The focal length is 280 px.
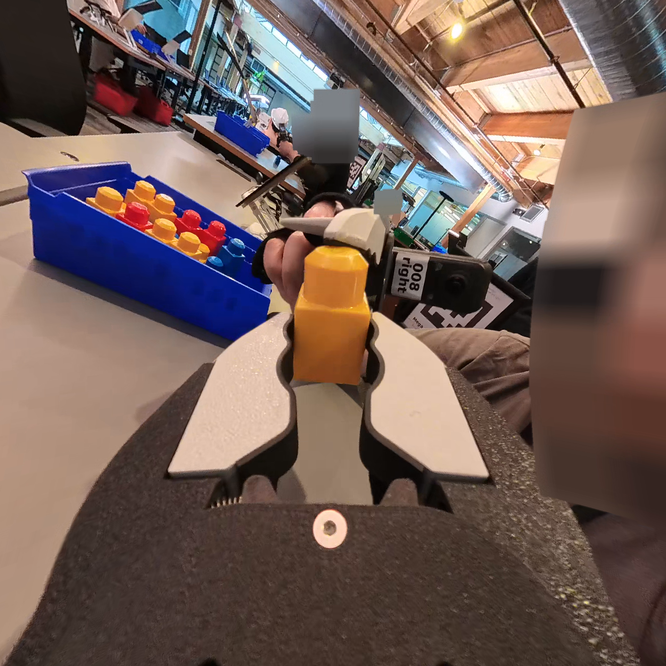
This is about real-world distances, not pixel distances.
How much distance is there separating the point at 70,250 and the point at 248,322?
0.221 metres

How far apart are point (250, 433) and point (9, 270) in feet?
1.391

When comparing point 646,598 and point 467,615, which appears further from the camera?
point 646,598

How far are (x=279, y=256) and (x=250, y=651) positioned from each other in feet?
0.747

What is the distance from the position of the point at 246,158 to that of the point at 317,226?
179.0 cm

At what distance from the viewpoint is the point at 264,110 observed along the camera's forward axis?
14.231ft

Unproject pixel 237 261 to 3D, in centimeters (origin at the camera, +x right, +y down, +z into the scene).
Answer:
(-16.9, -12.7, 49.2)

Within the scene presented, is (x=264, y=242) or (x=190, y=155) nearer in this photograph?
(x=264, y=242)

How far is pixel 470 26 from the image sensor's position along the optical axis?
12.195 ft

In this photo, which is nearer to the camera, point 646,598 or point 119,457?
point 119,457

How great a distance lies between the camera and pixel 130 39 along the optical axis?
3123 mm

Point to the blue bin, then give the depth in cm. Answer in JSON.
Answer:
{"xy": [144, 274], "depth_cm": 35.8}

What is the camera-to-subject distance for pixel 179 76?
4.421 meters

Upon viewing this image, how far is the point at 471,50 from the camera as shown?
160.69 inches

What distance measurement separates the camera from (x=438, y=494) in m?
0.061

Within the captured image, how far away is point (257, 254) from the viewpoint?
10.02 inches

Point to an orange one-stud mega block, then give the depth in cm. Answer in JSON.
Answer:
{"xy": [330, 324], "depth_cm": 11.6}

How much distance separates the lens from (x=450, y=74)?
15.030 ft

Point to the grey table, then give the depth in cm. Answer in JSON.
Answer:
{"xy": [90, 378], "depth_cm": 27.3}

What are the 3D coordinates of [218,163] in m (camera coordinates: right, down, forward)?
(-0.600, -0.887, 1.463)
